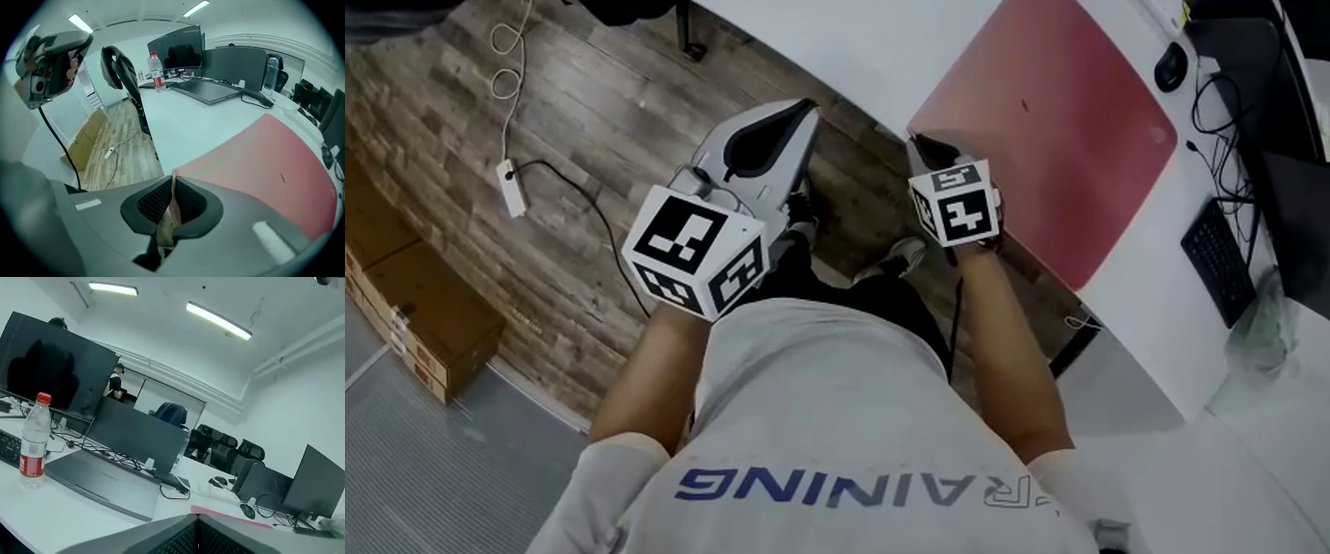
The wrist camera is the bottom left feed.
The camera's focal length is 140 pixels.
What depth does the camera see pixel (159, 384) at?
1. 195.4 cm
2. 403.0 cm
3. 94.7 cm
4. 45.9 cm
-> 2
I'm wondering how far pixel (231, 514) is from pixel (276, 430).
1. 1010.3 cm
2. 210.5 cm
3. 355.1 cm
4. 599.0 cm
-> 2
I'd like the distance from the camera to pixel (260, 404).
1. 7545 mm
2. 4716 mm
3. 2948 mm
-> 3
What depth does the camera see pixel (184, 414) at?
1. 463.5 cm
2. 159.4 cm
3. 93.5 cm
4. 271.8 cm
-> 2
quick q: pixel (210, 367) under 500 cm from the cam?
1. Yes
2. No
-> 1
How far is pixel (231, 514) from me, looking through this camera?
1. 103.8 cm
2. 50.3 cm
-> 2
